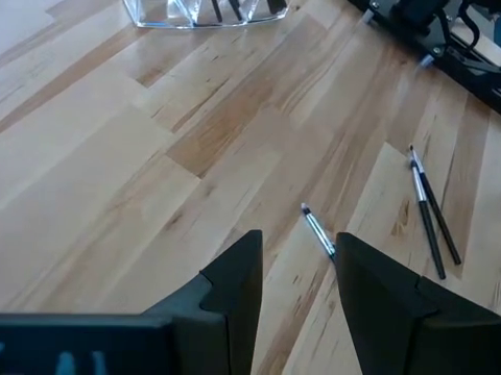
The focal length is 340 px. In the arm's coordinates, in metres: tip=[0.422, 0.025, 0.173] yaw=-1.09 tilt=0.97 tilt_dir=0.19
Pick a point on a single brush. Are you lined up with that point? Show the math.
Single brush: at (316, 231)
Spot straight below the gripper: (202, 332)
Gap right in the picture ≈ 0.091 m
Gap up in the picture ≈ 0.089 m
Picture right, in the arm's axes = (cos(yaw), sin(yaw)) = (cos(-1.09), sin(-1.09)) = (0.462, -0.887)
Picture up, in the arm's axes = (-sin(yaw), cos(yaw)) = (0.887, 0.462)
Move = gap right × picture right + gap up × picture up = 0.091 × (0.462, -0.887) + 0.089 × (0.887, 0.462) = (0.121, -0.040) m
Target = tip + move = (0.422, 0.025) + (0.121, -0.040) = (0.543, -0.015) m
Distance to move = √(0.121² + (-0.040)²) = 0.127 m
Lined up (within 0.02 m)? 0.127 ≥ 0.02, so no
